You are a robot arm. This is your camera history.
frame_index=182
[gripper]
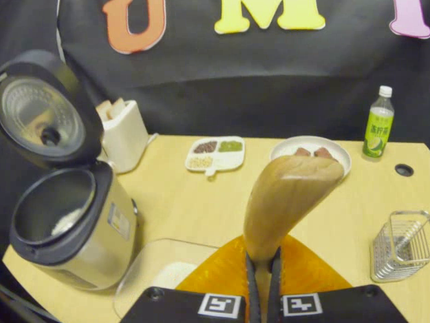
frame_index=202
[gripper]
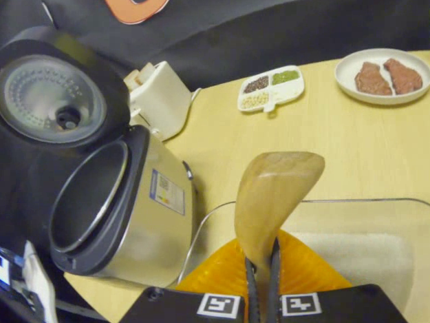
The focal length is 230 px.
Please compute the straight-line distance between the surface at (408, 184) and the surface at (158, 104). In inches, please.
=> 19.9 inches
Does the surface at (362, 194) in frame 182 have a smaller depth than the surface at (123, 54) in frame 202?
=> yep
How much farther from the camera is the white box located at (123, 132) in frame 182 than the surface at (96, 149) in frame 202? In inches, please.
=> 9.6 inches
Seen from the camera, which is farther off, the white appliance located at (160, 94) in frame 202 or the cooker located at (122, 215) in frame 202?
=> the white appliance
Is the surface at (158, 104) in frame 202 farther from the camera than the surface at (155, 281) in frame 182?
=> yep
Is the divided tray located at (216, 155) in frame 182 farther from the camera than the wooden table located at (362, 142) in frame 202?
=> yep
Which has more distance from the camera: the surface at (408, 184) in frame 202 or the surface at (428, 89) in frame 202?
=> the surface at (428, 89) in frame 202
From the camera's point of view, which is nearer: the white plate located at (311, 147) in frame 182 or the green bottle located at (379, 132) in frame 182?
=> the green bottle
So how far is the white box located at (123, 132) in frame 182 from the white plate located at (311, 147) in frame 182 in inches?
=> 19.9 inches
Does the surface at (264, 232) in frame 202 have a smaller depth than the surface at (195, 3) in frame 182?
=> yep
